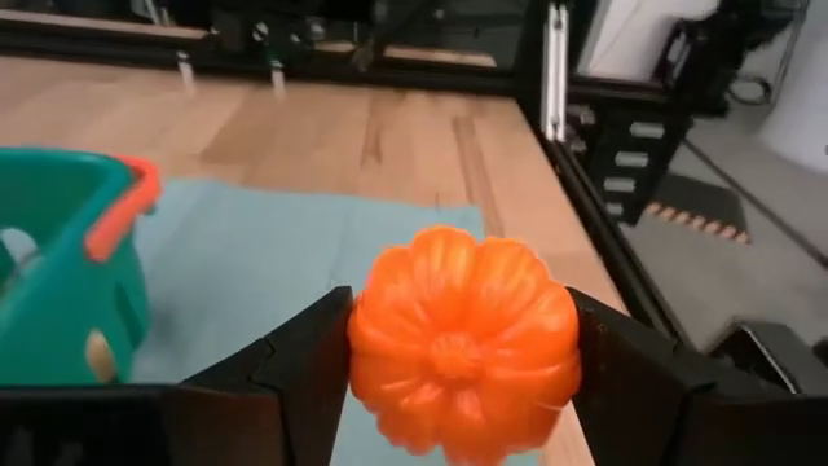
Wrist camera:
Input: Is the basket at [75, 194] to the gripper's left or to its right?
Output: left
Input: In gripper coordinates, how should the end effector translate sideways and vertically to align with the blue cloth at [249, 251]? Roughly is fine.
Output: 5 inches left and 2 inches down
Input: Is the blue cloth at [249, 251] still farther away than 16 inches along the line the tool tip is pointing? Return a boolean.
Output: false
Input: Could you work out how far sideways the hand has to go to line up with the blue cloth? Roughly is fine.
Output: 5 inches left
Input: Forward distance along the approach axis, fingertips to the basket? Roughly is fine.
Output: 4 inches
